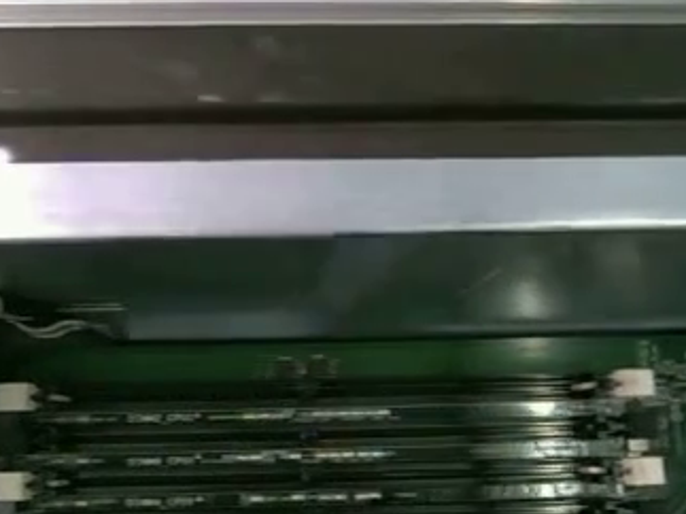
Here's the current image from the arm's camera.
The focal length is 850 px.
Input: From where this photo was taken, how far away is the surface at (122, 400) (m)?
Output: The surface at (122, 400) sits about 0.207 meters away.
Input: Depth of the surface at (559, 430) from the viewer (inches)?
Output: 8.6 inches.
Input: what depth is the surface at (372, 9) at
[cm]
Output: 26.4 centimeters from the camera.
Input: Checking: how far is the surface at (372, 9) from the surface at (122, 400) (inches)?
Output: Around 5.6 inches, point to point.
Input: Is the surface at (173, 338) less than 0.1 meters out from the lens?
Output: no
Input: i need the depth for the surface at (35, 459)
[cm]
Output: Estimated at 19.1 centimeters.
